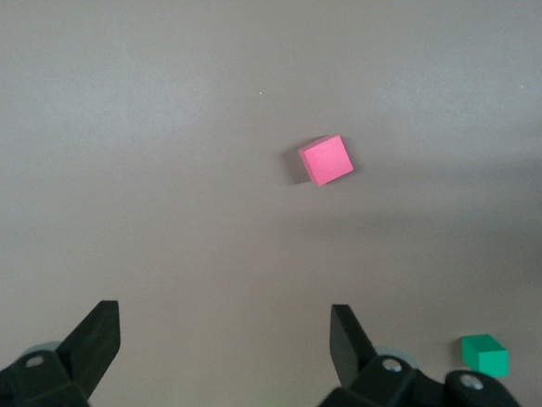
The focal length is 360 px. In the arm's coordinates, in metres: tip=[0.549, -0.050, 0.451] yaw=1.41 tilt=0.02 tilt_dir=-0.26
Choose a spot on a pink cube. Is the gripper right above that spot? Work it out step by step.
Pink cube: pixel (326, 160)
Going straight down, the gripper lands at: (242, 195)
Offset right in the picture ≈ 0.130 m
Offset up in the picture ≈ 0.060 m
Picture right, in the arm's axes = (cos(yaw), sin(yaw)) = (cos(1.41), sin(1.41)) = (0.160, 0.987)
Picture up, in the arm's axes = (-sin(yaw), cos(yaw)) = (-0.987, 0.160)
Move = offset right × picture right + offset up × picture up = 0.130 × (0.160, 0.987) + 0.060 × (-0.987, 0.160) = (-0.038, 0.138) m
New position = tip + move = (0.549, -0.050) + (-0.038, 0.138) = (0.511, 0.088) m
Length of the move = √((-0.038)² + 0.138²) = 0.143 m
Lined up (within 0.02 m)? 0.143 ≥ 0.02, so no
